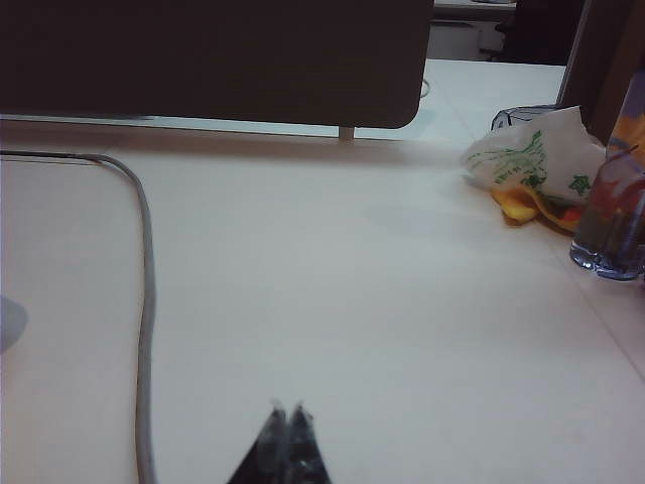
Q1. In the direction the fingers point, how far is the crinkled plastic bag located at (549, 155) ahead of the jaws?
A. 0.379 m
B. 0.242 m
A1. A

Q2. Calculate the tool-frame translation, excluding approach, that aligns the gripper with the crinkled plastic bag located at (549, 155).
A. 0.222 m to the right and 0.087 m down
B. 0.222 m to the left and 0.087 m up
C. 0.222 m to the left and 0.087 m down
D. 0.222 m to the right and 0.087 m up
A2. A

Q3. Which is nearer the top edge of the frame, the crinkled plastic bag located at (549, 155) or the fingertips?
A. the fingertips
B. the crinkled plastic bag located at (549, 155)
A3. B

